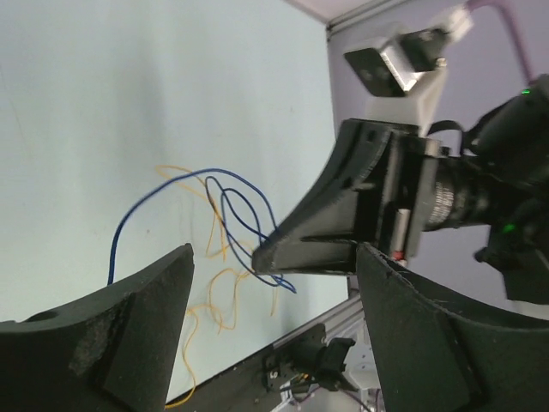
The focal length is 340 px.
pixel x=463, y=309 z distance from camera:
3 inches
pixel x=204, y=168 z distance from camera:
21 inches
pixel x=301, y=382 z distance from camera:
27 inches
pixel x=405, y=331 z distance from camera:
4 inches
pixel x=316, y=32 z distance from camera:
32 inches
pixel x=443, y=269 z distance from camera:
31 inches
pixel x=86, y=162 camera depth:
16 inches
